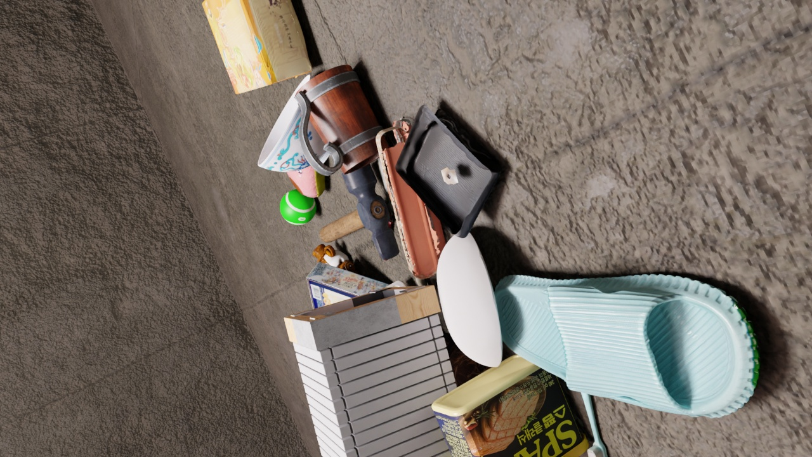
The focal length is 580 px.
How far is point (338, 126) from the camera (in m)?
0.662
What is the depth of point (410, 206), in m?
0.654
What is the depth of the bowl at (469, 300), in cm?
62.4
